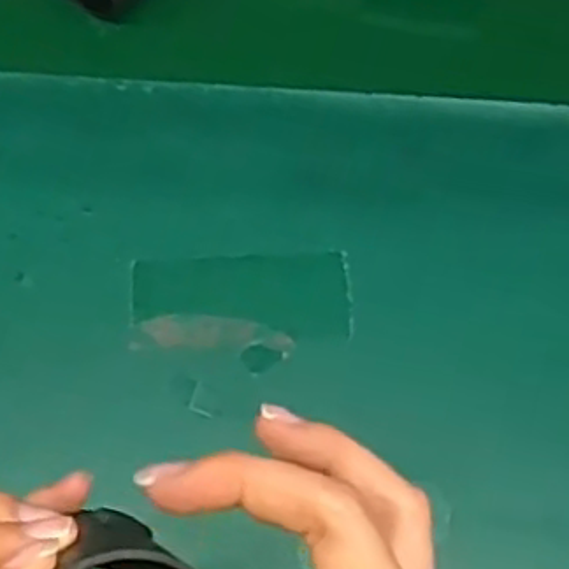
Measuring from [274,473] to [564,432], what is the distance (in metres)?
0.262

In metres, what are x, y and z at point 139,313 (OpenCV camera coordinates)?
(-0.066, 0.013, 0.455)

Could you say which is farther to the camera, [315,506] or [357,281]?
[357,281]

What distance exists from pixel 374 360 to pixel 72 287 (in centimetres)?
14.2

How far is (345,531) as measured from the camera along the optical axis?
228mm

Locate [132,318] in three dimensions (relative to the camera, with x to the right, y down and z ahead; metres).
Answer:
(-0.069, 0.016, 0.454)

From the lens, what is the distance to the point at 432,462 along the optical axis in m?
0.440

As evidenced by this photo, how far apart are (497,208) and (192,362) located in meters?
0.164

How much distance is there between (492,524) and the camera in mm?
433

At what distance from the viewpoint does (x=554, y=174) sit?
49.8 centimetres

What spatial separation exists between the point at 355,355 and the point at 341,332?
1.3 cm

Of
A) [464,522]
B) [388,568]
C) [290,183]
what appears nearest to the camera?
[388,568]

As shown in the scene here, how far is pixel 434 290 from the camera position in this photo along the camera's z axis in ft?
1.544

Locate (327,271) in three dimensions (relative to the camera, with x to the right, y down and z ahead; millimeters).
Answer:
(20, -6, 475)

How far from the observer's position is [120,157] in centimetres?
48.8

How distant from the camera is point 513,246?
48.4cm

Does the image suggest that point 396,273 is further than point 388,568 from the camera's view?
Yes

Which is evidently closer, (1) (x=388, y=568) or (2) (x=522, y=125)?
(1) (x=388, y=568)

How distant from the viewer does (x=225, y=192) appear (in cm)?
48.4

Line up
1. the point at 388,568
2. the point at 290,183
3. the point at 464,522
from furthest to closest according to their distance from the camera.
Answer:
the point at 290,183 > the point at 464,522 > the point at 388,568

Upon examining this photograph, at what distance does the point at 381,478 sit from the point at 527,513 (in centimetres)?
20.6

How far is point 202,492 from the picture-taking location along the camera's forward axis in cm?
23.5

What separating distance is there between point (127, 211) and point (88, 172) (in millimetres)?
29
